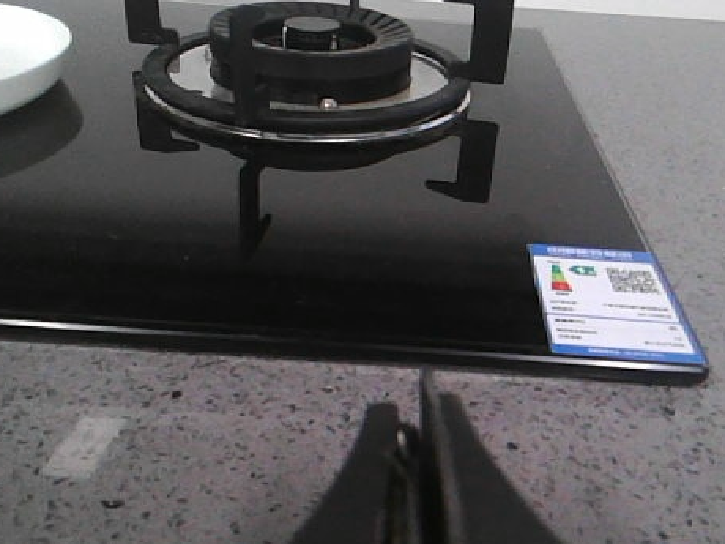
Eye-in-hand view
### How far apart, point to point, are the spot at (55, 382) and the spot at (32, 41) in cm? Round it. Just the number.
28

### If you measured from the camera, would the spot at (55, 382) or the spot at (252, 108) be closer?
spot at (55, 382)

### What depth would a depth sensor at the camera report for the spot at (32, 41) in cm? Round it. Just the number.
43

